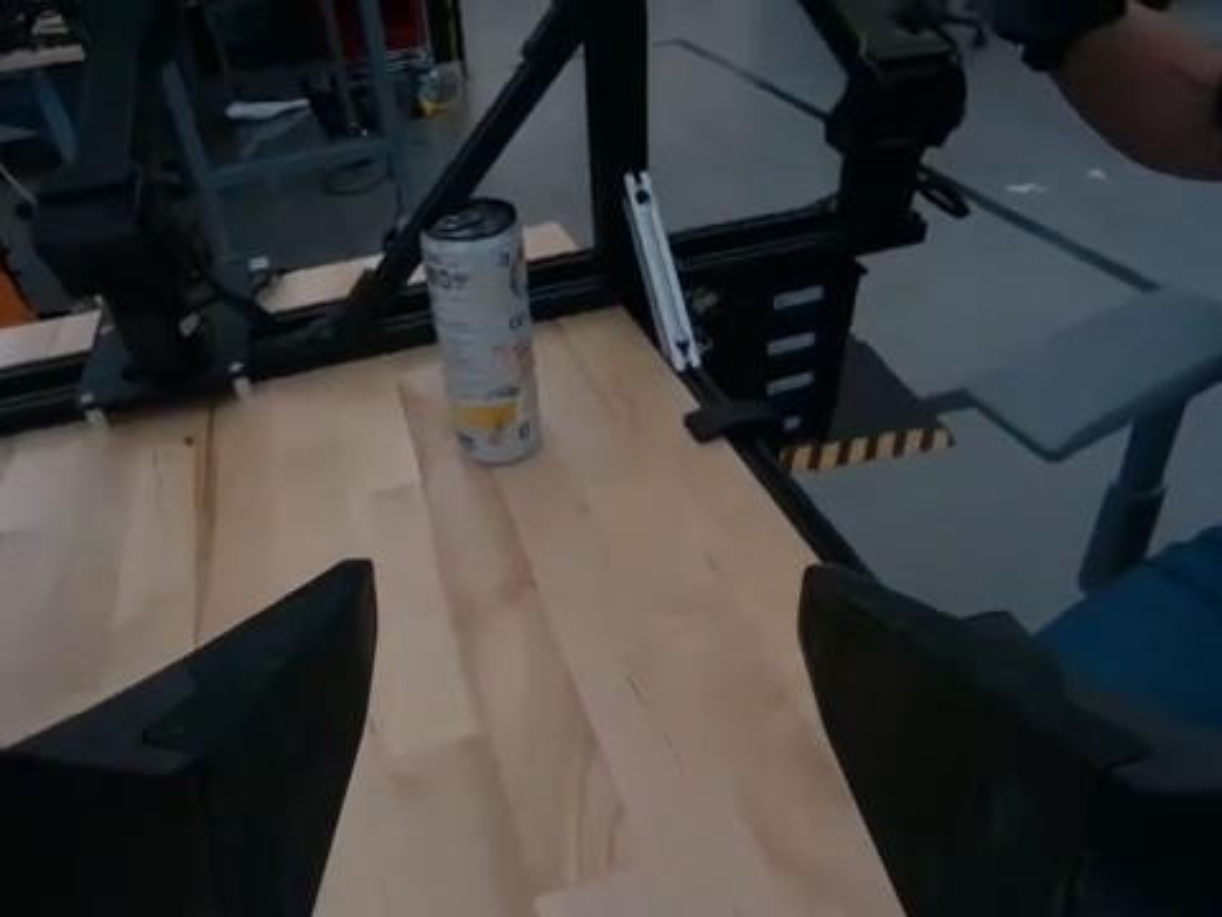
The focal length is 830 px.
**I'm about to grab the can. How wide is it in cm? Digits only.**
5.5

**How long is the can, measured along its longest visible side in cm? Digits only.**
15.5

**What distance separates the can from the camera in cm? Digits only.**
44.5

